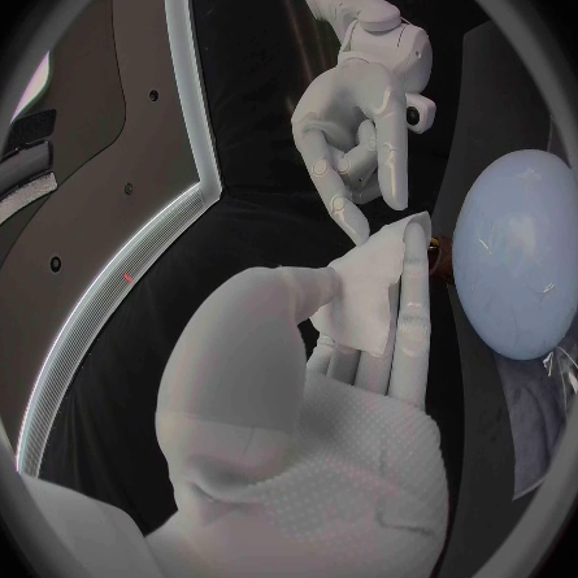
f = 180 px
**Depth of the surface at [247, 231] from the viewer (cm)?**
109.3cm

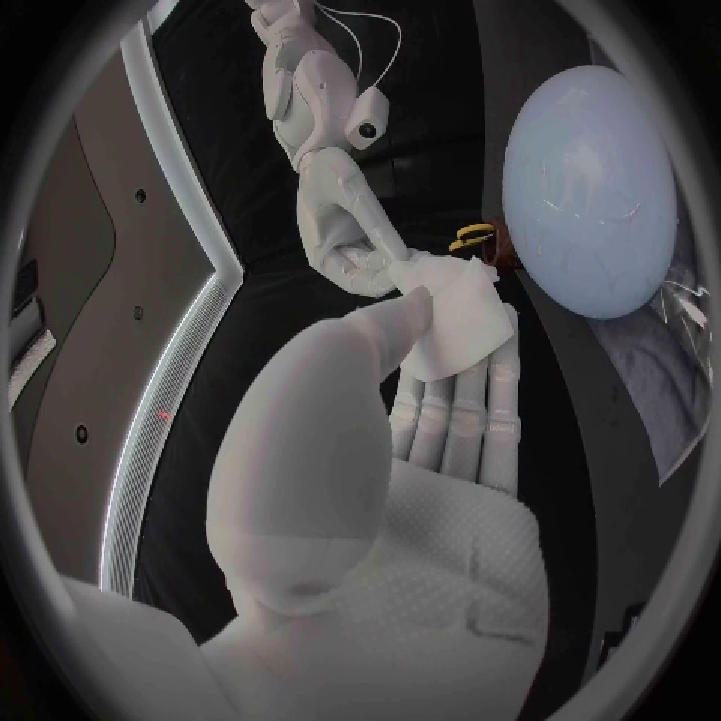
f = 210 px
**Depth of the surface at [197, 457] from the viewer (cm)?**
72.6cm

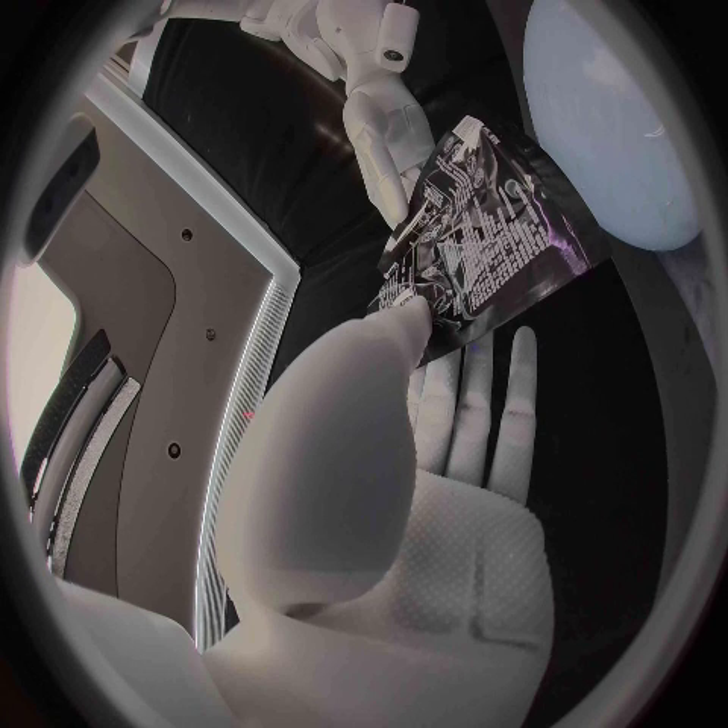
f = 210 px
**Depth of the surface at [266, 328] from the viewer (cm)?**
131.9cm

